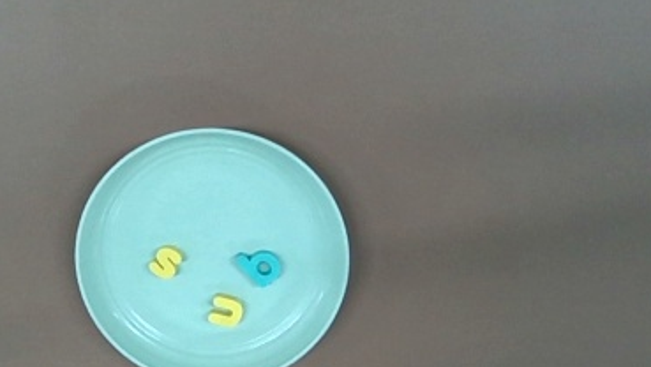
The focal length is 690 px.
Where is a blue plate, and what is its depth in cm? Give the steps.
Position in the image: (216, 193)
Opposite edges: (76, 257), (348, 257)
Size in the image = 348 - 76 = 272 px
Real size ≈ 19.8 cm
Depth = focal length * real size / size in the image = 690 * 19.8 / 272 = 50.2 cm
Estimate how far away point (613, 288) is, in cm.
51.7
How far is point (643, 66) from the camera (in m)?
0.467
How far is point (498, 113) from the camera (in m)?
0.480
